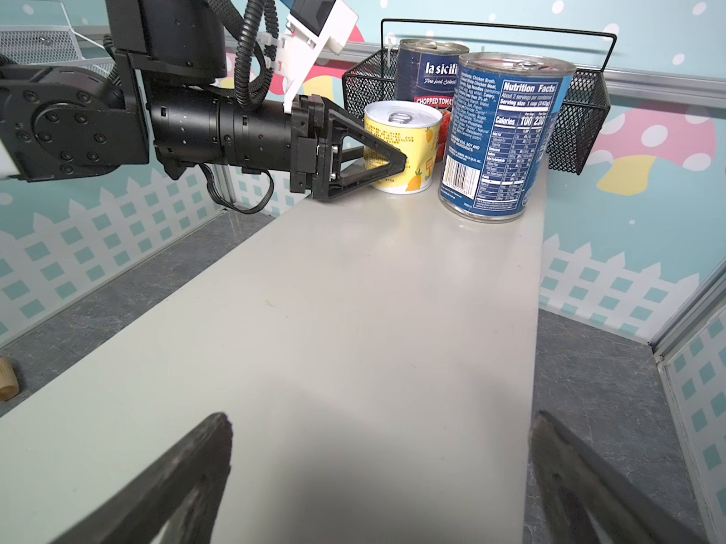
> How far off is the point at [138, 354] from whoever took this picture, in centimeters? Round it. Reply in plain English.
The distance between the lens and the point at [138, 354] is 16 centimeters.
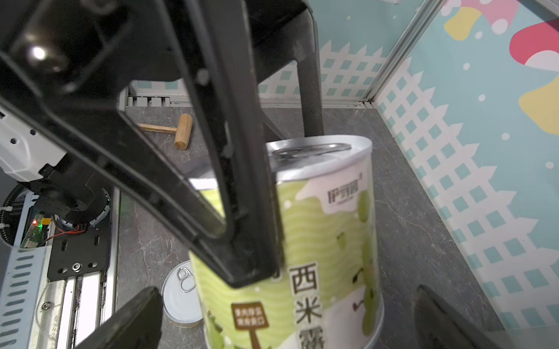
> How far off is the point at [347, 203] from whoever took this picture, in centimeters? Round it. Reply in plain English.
The distance between the lens and the point at [347, 203] is 7 centimeters.
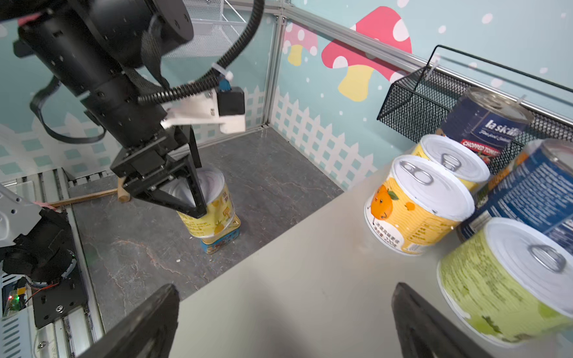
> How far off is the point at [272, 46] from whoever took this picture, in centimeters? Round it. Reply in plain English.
The distance between the lens and the point at [272, 46] is 84 centimeters.
